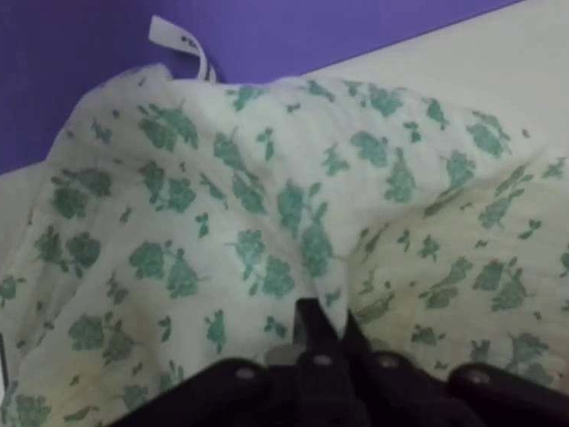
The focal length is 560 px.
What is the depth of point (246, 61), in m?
0.20
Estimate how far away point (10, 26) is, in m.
0.20
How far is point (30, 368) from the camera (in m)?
0.19
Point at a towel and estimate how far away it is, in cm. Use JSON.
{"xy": [222, 235], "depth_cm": 18.0}
